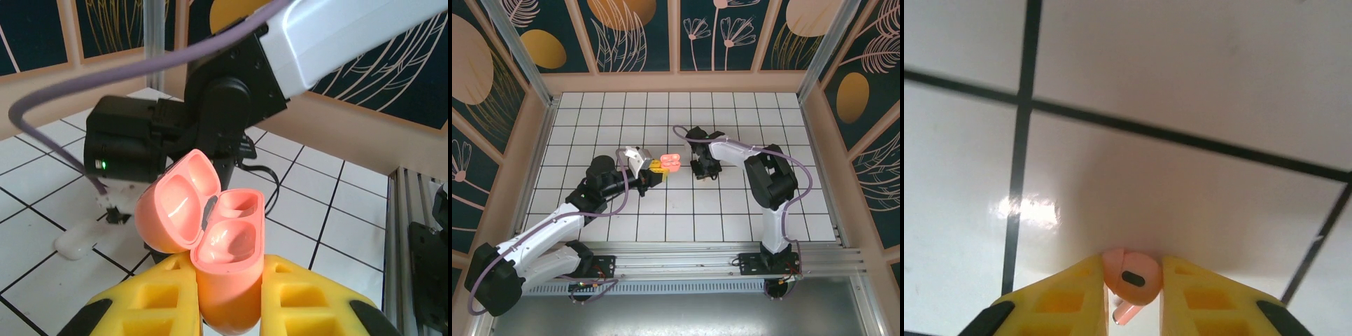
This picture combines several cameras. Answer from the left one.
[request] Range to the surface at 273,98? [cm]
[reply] It's roughly 19 cm from the lens.
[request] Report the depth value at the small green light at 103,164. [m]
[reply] About 0.22 m from the camera.
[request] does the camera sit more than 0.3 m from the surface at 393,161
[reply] yes
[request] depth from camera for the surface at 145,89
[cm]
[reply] Looks like 82 cm.
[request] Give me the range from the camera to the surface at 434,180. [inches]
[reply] Looks like 25 in.
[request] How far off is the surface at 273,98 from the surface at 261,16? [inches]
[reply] 2 in or so.
